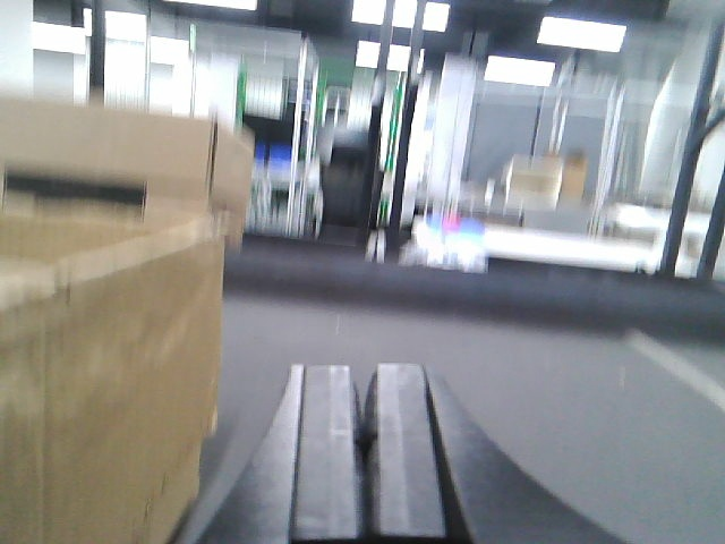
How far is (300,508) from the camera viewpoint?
0.235ft

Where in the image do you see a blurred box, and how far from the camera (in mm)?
[103, 341], 220 mm

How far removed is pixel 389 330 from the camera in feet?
2.81

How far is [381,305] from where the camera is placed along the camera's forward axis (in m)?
1.01

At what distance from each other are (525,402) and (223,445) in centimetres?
33.2

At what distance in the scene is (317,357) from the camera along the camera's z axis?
714mm

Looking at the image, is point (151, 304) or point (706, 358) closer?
point (151, 304)

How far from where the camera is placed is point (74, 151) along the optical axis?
0.98 metres

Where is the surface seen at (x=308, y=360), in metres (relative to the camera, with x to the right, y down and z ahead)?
(-0.065, 0.133, 0.695)

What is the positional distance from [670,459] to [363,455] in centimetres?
53.8

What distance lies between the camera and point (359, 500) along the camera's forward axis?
0.07 m

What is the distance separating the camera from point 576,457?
1.669ft

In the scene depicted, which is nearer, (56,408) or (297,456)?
(297,456)

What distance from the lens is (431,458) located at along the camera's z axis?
3.30 inches

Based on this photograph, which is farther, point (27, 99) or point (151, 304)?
point (27, 99)

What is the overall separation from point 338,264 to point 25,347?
84.9 cm

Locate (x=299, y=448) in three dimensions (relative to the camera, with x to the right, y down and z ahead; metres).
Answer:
(-0.009, 0.029, 0.084)
